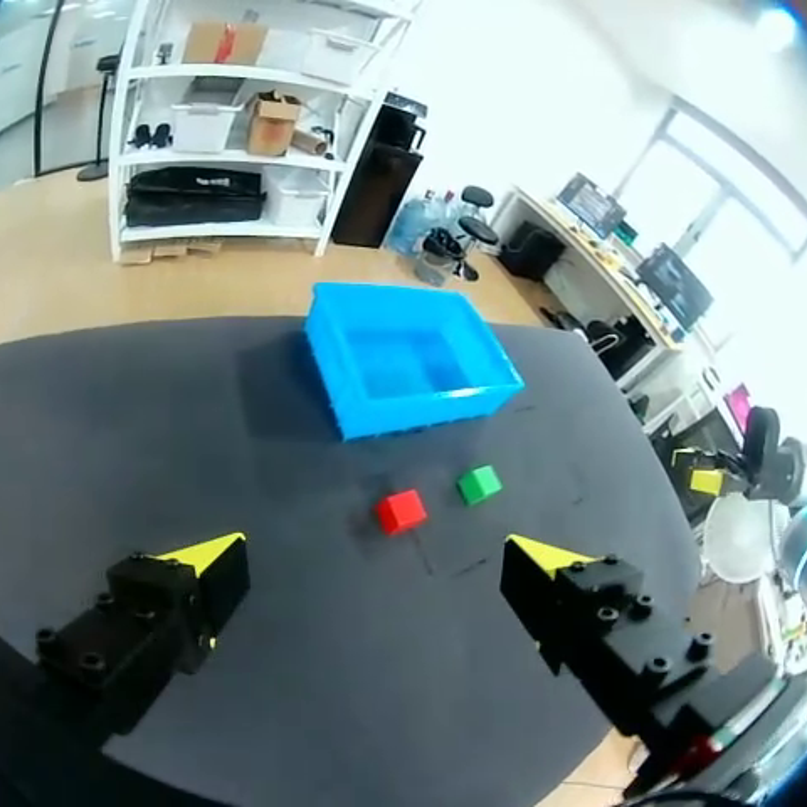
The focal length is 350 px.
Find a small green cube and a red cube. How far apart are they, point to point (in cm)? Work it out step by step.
Small green cube: at (479, 483), depth ≈ 35.0 cm
Red cube: at (400, 511), depth ≈ 30.2 cm
Offset across the image ≈ 8.7 cm
Depth offset = 35.0 - 30.2 = 4.8 cm
Total distance = √(offset across the image² + depth offset²) = √(8.7² + 4.8²) = 9.9 cm
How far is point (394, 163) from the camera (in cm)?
156.2
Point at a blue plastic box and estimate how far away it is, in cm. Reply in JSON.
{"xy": [409, 357], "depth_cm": 45.7}
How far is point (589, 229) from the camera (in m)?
2.22
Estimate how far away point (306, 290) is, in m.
1.60
